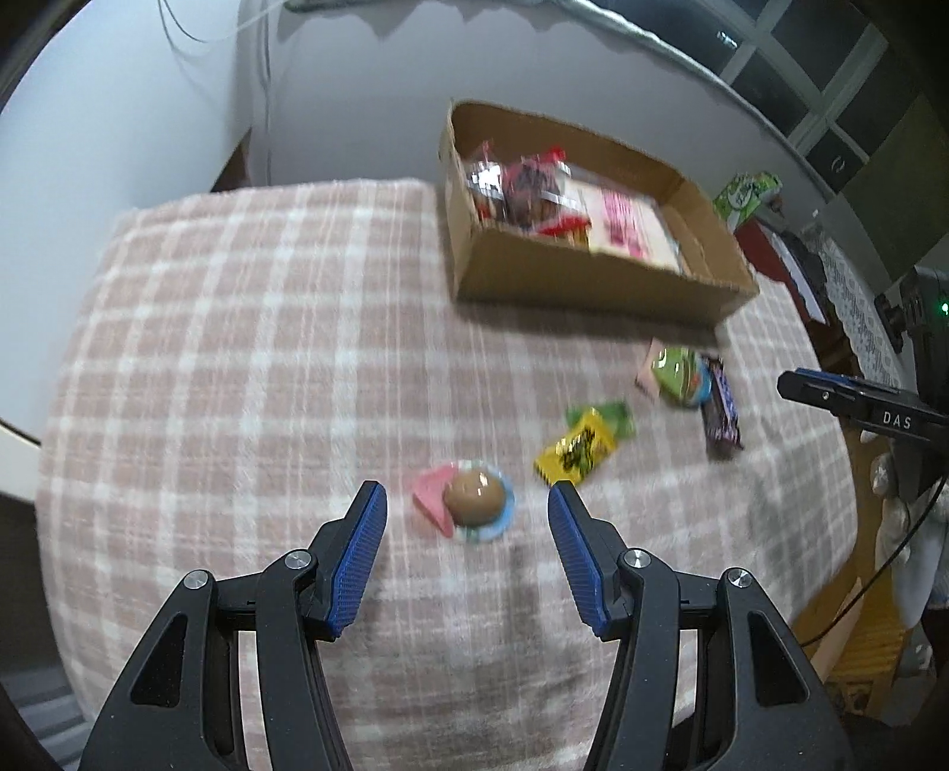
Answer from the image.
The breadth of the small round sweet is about one inch.
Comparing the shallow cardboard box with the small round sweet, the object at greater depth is the shallow cardboard box.
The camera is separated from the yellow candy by seven inches.
